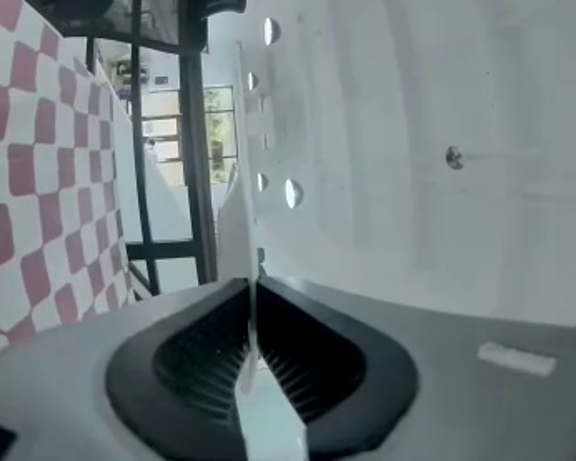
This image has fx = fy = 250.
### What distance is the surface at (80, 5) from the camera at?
About 37 centimetres.

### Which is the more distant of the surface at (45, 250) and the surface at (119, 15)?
The surface at (119, 15).

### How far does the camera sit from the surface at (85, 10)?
About 38 centimetres.

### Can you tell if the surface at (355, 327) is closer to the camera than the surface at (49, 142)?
Yes.

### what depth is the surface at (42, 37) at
About 24 centimetres.

